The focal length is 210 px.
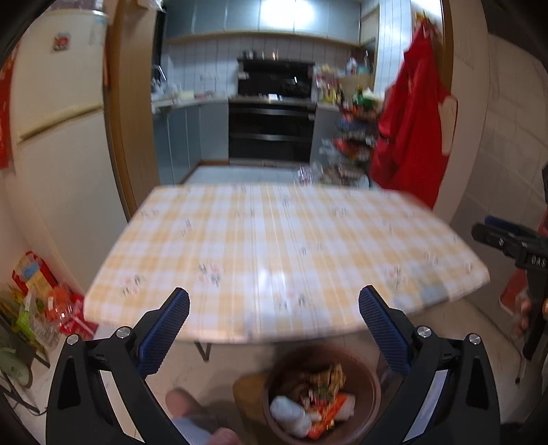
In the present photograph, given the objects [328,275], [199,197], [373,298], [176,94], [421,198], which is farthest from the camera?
[176,94]

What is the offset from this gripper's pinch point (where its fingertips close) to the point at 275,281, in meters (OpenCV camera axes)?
(0.006, 0.079, 0.300)

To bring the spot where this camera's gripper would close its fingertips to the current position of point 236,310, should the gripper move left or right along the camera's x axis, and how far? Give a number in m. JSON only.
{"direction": "left", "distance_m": 0.067}

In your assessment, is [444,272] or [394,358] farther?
[444,272]

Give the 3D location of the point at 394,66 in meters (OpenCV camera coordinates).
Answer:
(0.930, -1.228, 1.042)

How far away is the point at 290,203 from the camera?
70.0 centimetres

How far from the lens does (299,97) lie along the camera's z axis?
1.99 meters

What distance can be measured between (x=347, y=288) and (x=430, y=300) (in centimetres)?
23.2

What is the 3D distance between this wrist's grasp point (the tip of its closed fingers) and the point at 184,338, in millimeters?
291

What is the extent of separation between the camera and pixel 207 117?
1936mm

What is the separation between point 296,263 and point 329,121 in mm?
1944

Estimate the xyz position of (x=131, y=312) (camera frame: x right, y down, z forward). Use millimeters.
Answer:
(-281, 169, 325)

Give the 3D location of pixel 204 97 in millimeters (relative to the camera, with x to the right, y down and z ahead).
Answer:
(-745, -1434, 1920)

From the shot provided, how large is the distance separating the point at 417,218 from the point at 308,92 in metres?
1.94

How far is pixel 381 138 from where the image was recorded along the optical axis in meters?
1.01

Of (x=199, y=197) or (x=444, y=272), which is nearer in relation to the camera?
(x=444, y=272)

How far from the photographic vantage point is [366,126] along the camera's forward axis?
1442 mm

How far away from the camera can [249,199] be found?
0.71 metres

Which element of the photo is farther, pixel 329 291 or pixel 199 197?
pixel 199 197

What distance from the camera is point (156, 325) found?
7.5 centimetres

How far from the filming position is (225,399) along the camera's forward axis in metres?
0.56

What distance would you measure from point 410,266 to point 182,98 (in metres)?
2.37

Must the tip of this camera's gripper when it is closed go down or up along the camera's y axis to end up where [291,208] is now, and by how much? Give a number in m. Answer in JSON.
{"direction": "up", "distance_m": 0.094}

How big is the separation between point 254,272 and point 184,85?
2.82 metres

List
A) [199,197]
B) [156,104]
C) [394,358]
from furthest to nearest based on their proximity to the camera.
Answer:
[156,104]
[199,197]
[394,358]

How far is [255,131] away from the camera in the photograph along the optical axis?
2.06m

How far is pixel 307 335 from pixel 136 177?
3.569 feet
